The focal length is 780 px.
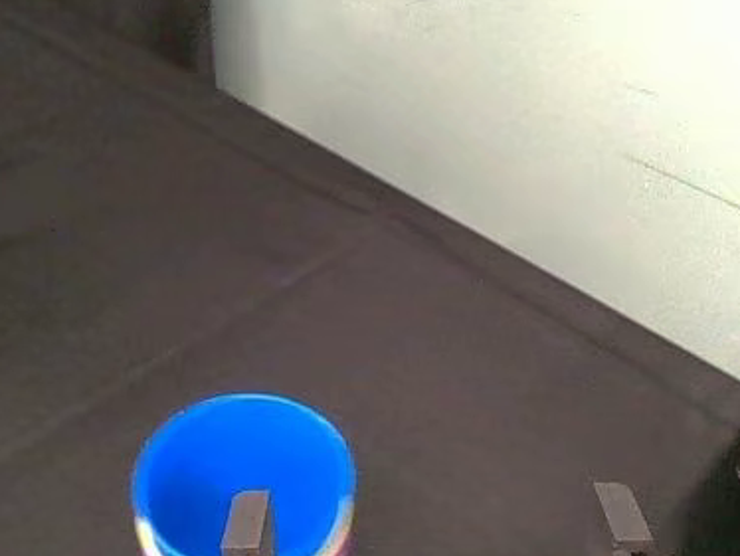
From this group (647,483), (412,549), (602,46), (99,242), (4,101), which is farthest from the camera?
(602,46)

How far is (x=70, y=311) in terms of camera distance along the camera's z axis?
43.8 centimetres

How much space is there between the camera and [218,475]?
0.272m

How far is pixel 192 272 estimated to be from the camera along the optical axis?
1.548ft

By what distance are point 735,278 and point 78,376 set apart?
0.553 metres

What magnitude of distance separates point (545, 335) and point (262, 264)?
17.6cm

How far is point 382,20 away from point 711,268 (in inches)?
17.16

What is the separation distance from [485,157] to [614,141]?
0.519 ft

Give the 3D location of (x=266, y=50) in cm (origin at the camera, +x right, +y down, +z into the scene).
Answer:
(-13.8, -30.3, 103.6)

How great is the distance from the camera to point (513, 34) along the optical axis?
29.36 inches

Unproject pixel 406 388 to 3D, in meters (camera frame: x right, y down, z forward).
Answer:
(0.019, 0.058, 0.410)

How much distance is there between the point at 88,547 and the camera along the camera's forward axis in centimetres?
32.7

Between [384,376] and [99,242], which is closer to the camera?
[384,376]

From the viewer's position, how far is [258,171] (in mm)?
565

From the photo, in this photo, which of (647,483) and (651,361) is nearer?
(647,483)

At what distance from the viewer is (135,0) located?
0.913 m

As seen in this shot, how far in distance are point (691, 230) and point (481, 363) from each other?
362mm

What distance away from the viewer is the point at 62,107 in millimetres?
618

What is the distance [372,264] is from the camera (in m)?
0.490

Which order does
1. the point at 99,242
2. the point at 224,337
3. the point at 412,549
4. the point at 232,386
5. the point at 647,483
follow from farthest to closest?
the point at 99,242
the point at 224,337
the point at 232,386
the point at 647,483
the point at 412,549

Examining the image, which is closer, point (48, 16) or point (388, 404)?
point (388, 404)

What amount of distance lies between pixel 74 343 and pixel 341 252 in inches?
6.64

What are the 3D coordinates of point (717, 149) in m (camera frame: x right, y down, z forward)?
(0.291, -0.108, 0.647)
